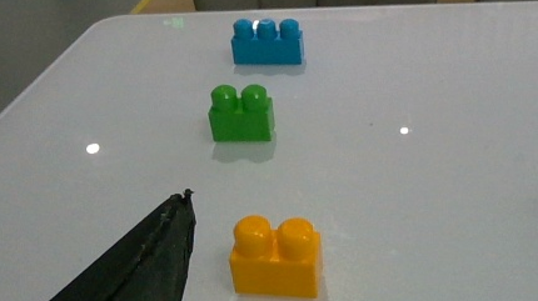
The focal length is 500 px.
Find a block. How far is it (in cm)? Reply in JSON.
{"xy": [272, 261], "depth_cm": 35.6}
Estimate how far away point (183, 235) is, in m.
0.094
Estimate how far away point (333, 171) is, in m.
0.501
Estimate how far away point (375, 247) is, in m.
0.413
